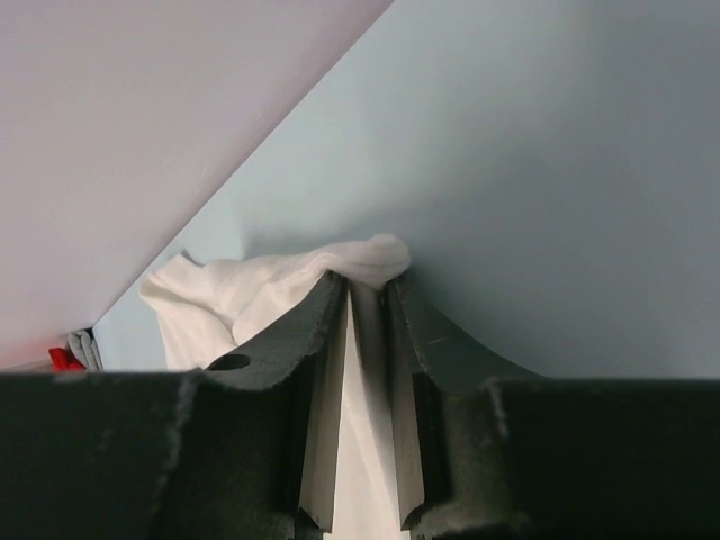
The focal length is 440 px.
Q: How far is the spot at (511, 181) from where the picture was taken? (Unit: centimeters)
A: 11.4
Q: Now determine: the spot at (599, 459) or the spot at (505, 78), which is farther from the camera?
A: spot at (505, 78)
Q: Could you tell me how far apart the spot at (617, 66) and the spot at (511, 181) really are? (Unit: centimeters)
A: 3.3
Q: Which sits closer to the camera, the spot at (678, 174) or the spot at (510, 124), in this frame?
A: spot at (678, 174)
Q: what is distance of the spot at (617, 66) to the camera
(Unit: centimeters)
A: 9.4
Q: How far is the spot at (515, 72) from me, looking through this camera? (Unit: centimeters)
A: 11.0
